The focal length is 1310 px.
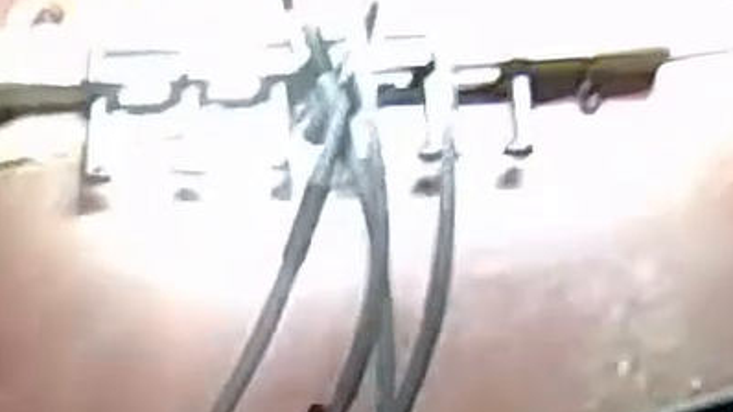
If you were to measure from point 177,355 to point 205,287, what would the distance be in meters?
0.017

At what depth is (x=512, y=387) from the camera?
318 millimetres

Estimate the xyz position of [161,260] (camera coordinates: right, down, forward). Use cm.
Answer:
(-5.0, 1.3, 31.7)

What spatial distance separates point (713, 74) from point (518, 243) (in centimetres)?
6.9

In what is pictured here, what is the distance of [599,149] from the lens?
33.2 centimetres

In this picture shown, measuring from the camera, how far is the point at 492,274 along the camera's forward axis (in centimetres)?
32.3

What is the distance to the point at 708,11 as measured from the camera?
1.137 feet

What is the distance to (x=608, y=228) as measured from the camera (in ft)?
1.071

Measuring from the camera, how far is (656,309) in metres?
0.322

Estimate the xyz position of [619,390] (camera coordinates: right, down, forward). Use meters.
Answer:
(0.060, 0.044, 0.319)

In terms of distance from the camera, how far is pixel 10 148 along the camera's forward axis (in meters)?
0.326

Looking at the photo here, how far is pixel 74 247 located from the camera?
316mm

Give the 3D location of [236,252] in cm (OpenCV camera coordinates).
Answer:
(-3.2, 1.1, 31.8)

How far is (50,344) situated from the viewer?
31.1 cm

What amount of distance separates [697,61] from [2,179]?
17.9cm

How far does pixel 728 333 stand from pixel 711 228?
26 mm

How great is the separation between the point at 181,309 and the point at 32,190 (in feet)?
0.156

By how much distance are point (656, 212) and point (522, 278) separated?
0.038 meters
